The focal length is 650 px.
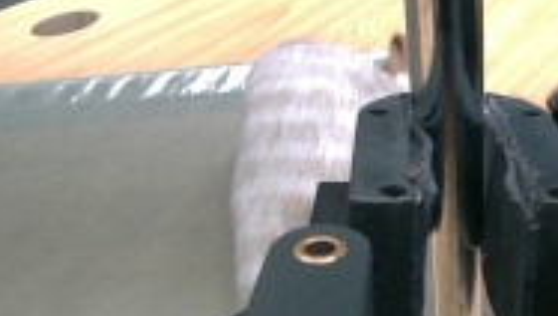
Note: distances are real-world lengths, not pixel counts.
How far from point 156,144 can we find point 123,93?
0.066 metres

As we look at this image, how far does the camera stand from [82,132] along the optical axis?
37.1cm

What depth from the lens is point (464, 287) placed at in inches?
3.98

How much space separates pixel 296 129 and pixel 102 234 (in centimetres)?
10.6

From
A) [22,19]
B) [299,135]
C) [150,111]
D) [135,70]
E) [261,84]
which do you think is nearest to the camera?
[299,135]

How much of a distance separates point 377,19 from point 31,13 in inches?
11.66

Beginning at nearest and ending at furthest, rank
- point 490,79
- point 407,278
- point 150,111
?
point 407,278 → point 490,79 → point 150,111

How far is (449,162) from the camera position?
0.308 feet

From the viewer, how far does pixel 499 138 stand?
3.56 inches

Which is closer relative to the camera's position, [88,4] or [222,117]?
[222,117]

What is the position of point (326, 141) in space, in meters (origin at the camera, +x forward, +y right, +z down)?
(0.229, 0.017, -0.006)

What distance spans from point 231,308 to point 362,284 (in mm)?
179

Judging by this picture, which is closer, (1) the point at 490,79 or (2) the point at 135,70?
(1) the point at 490,79

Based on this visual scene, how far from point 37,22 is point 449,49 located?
0.507 m

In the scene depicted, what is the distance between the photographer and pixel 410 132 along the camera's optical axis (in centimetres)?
9.5

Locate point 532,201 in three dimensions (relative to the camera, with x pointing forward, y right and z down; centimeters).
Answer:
(7.5, 3.1, 0.5)

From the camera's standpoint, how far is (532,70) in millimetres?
343

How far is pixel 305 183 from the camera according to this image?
0.714ft

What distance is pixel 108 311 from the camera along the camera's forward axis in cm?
25.1

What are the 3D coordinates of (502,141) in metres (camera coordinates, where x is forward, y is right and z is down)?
(0.090, 0.032, -0.002)

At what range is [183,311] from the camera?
244 millimetres

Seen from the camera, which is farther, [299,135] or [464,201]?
[299,135]
